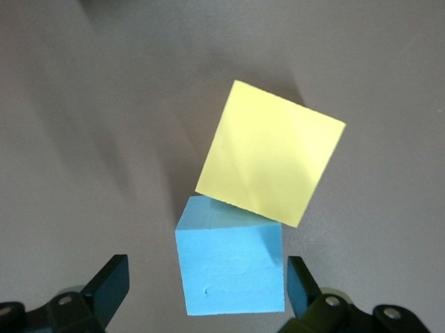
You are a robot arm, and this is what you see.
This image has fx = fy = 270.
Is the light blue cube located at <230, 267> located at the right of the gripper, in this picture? Yes
